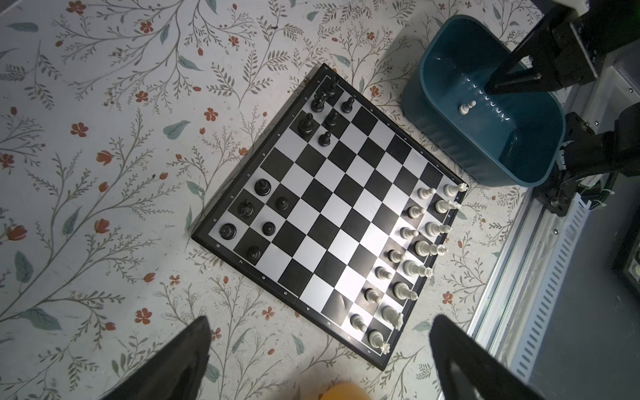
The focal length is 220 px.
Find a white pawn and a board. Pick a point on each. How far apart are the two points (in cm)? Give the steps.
White pawn: pixel (452, 189), depth ≈ 33.6 cm
Board: pixel (350, 184), depth ≈ 30.7 cm
Gap in the image plane ≈ 15.7 cm
Depth gap = 33.6 - 30.7 = 2.9 cm
Total distance = √(gap in the image plane² + depth gap²) = √(15.7² + 2.9²) = 16.0 cm
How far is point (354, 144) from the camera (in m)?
0.32
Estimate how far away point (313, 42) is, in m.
0.34
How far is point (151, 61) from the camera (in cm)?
28.5
